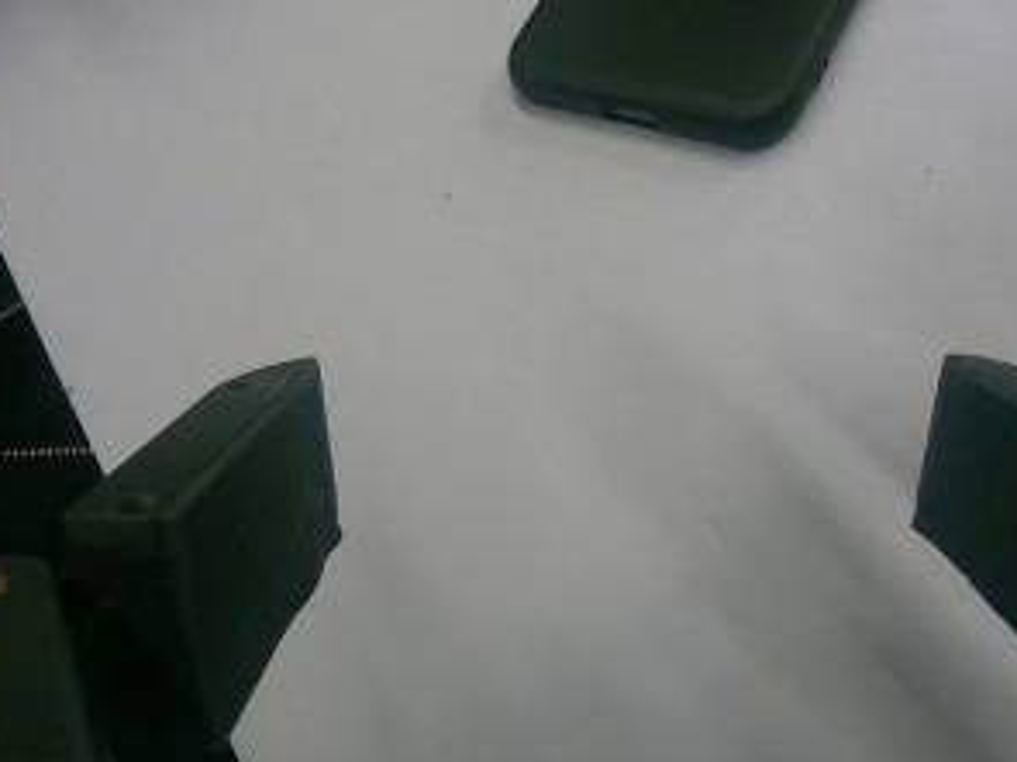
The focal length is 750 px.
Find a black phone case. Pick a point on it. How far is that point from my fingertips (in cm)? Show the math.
Where the fingertips would meet: pixel (633, 457), depth ≈ 11.2 cm
Black phone case: pixel (680, 53), depth ≈ 17.4 cm
Ahead = object depth - fingertip depth = 17.4 - 11.2 = 6.2 cm
Right of the fingertips ≈ 1.6 cm
Down from the fingertips ≈ -9.1 cm
Distance = √(ahead² + right² + down²) = √(6.2² + 1.6² + (-9.1)²) = 11.1 cm
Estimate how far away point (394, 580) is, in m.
0.156
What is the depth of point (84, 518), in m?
0.066
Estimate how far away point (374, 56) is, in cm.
22.1
